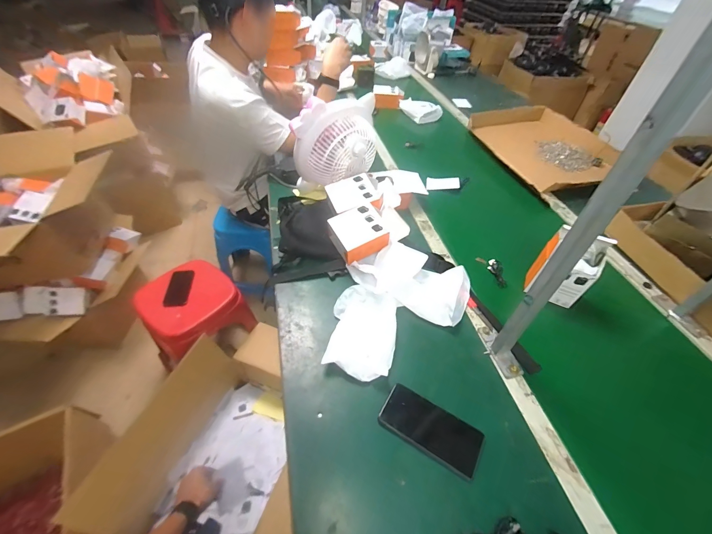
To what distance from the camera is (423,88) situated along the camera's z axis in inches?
62.78

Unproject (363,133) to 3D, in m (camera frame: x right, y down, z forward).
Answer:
(0.019, -0.332, 0.781)

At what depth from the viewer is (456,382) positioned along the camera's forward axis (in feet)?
1.806

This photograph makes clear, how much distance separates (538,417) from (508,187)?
2.230 ft

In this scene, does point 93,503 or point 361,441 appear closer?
point 361,441

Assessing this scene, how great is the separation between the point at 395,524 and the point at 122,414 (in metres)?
1.131

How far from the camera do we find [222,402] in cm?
108.8

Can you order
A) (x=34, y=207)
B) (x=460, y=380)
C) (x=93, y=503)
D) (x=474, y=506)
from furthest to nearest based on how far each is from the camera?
(x=34, y=207)
(x=93, y=503)
(x=460, y=380)
(x=474, y=506)

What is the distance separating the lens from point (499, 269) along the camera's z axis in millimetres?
748

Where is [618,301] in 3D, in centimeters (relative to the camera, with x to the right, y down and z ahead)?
(65.1, 8.6, 78.0)

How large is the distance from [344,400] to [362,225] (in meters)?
0.360

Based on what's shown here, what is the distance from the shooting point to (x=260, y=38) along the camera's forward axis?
879 millimetres

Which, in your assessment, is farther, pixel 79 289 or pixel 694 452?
pixel 79 289

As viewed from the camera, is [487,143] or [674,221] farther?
[487,143]

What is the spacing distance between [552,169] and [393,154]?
52.4 centimetres

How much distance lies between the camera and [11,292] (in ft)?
3.452

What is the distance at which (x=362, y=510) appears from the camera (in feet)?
1.447

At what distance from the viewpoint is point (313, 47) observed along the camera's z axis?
1.299 meters

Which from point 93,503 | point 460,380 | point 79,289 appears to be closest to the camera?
point 460,380

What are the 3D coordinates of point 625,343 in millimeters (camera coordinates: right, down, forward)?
(668, 191, 781)

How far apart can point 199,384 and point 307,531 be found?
645 millimetres

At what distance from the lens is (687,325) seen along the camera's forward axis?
0.656 m

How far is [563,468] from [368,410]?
30.9 cm
